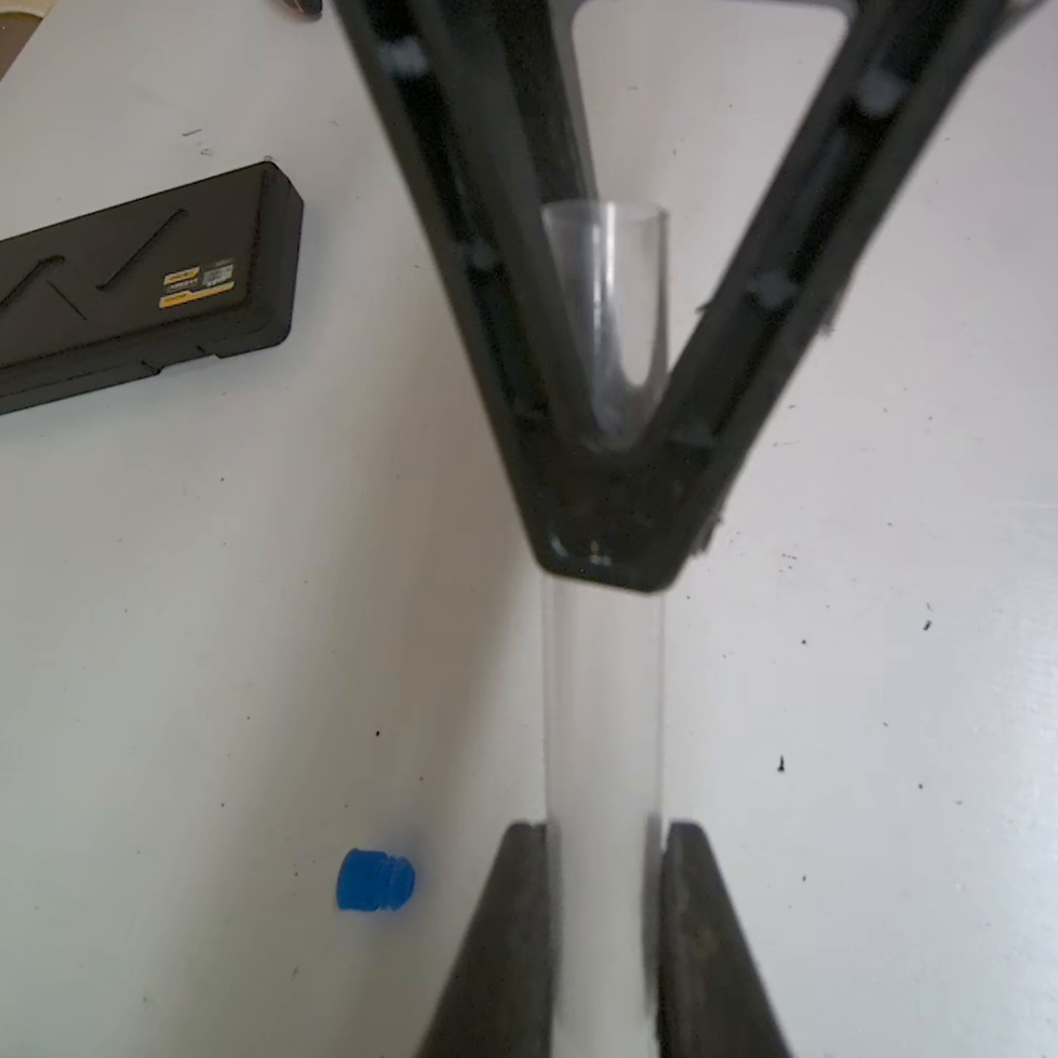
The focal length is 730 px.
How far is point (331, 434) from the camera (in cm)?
30.8
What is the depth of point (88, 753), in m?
0.274
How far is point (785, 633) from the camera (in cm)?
23.4
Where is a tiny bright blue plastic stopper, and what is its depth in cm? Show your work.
Pixel: (373, 880)
Endpoints: (337, 881), (416, 881)
Size in the image = 416 − 337 = 79 px
Physical size ≈ 2.4 cm
Depth = focal length × physical size ÷ size in the image = 730 × 2.4 ÷ 79 = 22.2 cm
